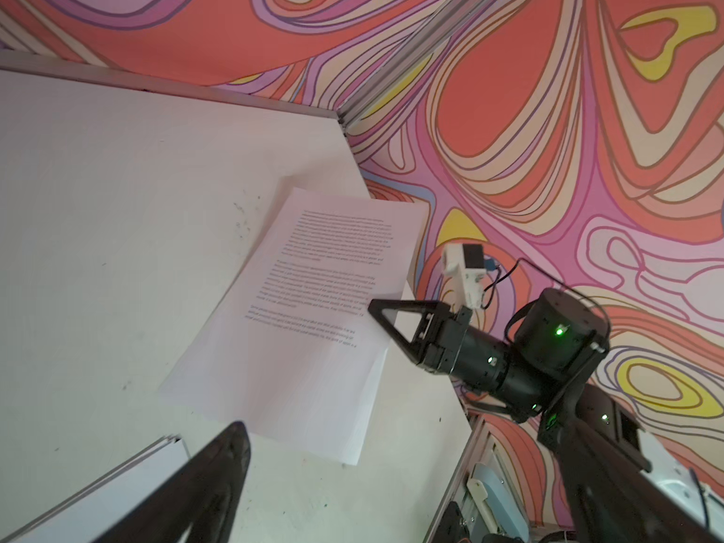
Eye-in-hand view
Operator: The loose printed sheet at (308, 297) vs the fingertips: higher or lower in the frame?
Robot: Higher.
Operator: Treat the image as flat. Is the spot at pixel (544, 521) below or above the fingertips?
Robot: Below.
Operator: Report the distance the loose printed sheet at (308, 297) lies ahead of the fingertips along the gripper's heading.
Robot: 0.277 meters.
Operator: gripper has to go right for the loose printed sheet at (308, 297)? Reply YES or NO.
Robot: NO.
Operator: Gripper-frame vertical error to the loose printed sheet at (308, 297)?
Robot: 0.128 meters down.
